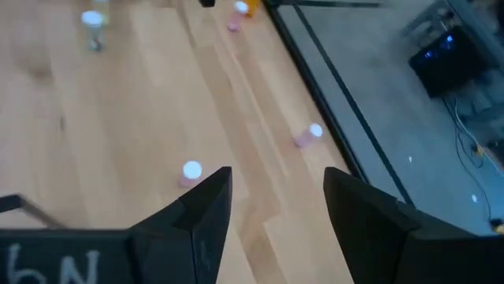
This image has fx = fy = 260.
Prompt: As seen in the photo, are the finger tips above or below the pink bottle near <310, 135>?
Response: Below

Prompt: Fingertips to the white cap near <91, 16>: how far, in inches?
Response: 17.2 in

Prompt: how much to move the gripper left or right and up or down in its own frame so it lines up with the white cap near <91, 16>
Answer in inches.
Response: Left by 10.1 in; up by 3.8 in

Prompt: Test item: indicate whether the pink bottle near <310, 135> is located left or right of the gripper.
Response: Right

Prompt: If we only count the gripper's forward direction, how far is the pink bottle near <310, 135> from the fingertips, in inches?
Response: 14.1 in

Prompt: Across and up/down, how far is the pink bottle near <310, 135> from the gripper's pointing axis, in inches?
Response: Right by 4.0 in; down by 4.1 in

